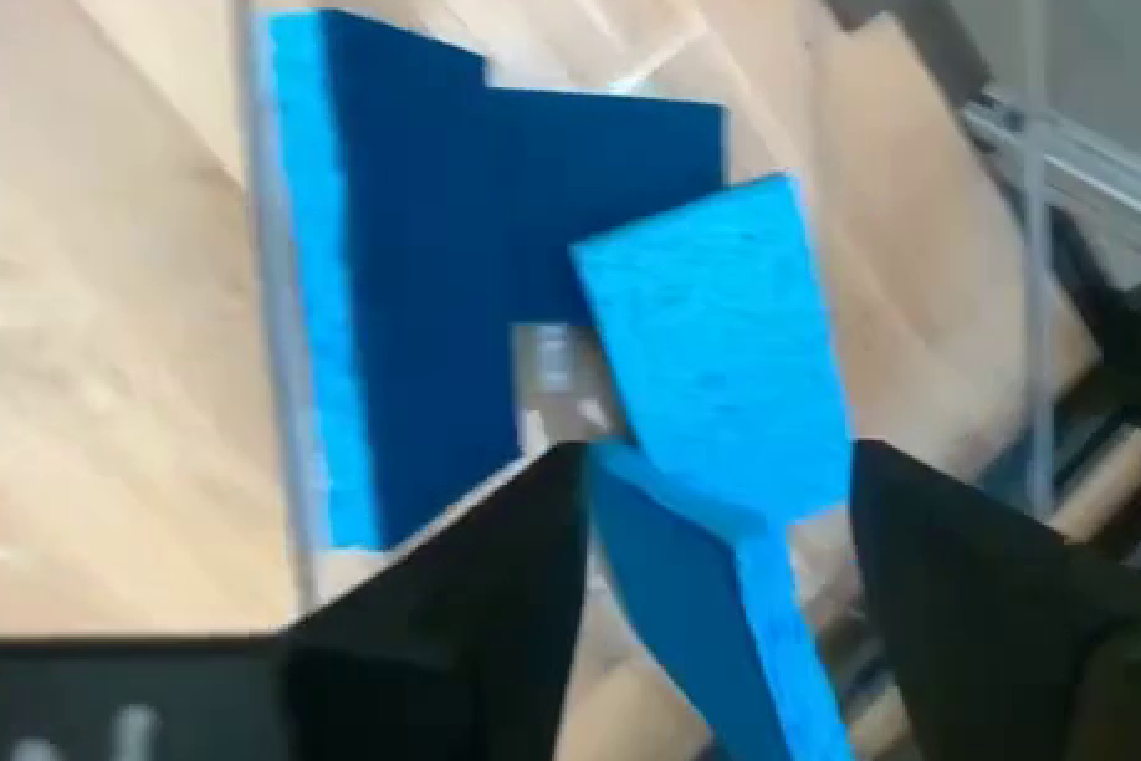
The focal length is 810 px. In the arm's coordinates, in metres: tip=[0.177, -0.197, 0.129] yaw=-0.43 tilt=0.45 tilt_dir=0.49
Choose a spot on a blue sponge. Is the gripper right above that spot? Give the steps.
Blue sponge: pixel (699, 277)
Going straight down, the gripper lands at: (560, 412)
Error right in the image ≈ 0.028 m
Error up in the image ≈ 0.037 m
Image right, in the arm's axes = (cos(yaw), sin(yaw)) = (cos(-0.43), sin(-0.43)) = (0.909, -0.417)
Image up, in the arm's axes = (-sin(yaw), cos(yaw)) = (0.417, 0.909)
Move = error right × image right + error up × image up = 0.028 × (0.909, -0.417) + 0.037 × (0.417, 0.909) = (0.041, 0.022) m
New position = tip + move = (0.177, -0.197) + (0.041, 0.022) = (0.218, -0.175) m
Distance to move = √(0.041² + 0.022²) = 0.047 m
Lined up (within 0.02 m)? 0.047 ≥ 0.02, so no
